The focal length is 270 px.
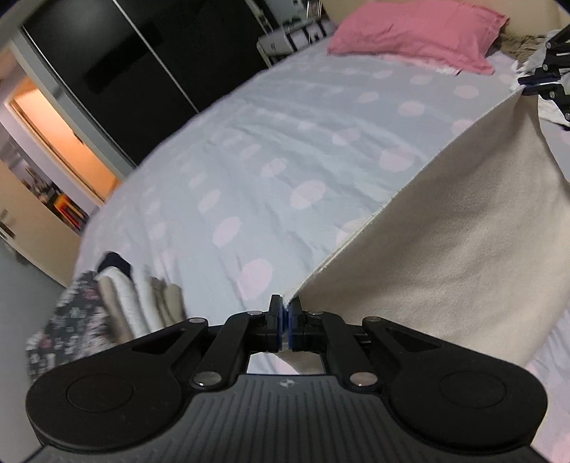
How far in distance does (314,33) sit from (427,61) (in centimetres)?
108.5

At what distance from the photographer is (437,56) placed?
56.9cm

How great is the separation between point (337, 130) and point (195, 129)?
78.4 centimetres

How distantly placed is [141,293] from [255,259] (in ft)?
0.674

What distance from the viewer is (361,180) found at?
0.441 m

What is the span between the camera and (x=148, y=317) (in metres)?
0.355

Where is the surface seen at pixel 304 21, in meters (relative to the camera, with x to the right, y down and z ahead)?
(0.122, -1.459, 1.352)

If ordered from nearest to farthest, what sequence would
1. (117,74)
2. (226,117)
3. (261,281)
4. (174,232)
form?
(261,281) → (174,232) → (226,117) → (117,74)

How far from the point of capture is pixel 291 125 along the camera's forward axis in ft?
2.238

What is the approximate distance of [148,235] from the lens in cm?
67.6

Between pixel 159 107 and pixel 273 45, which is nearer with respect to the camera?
pixel 273 45

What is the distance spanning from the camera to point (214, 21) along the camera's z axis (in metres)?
1.577

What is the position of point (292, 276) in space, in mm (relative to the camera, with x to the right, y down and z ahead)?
(9, 57, 382)

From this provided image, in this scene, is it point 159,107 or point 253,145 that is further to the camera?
point 159,107

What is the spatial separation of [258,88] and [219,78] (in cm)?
114.1

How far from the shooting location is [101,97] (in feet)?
4.983

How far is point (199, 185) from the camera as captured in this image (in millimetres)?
700

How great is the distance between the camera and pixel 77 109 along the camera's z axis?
1.428m

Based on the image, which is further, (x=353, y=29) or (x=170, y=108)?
(x=170, y=108)

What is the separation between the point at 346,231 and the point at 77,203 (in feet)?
12.217

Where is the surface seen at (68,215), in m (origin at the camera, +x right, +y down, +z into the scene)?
(-3.078, -0.315, 2.796)

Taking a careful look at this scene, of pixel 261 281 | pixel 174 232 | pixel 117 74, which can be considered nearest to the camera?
pixel 261 281

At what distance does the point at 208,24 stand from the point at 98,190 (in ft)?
8.518
